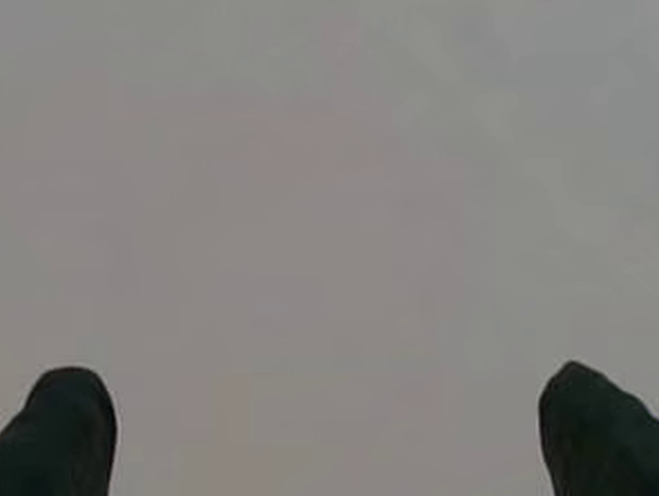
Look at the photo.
How far is pixel <269, 287> from me, looking through this camera in cm? Answer in JSON.
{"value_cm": 45.0}
If I'm looking through this camera, how far away is pixel <523, 30> in cm? Answer in JSON.
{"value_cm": 57.0}
Guess how far pixel <141, 132> is from the lens. Measure in cm. Answer in JSON.
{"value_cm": 51.9}
How far back from the lens is pixel <208, 280> in cm? Answer in JSON.
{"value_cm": 45.3}
If I'm looking through this camera, how far away is pixel <546, 56> in cm? Answer in JSON.
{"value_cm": 55.4}
Distance of pixel <262, 367> from camera < 100cm? Answer in JSON.
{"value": true}
Guess how far pixel <16, 463> is from the lens. Measure in cm. Answer in JSON.
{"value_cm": 8.0}
How much is the distance from pixel <208, 280> to pixel <269, 287> in cm? Answer in JSON.
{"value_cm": 3.1}
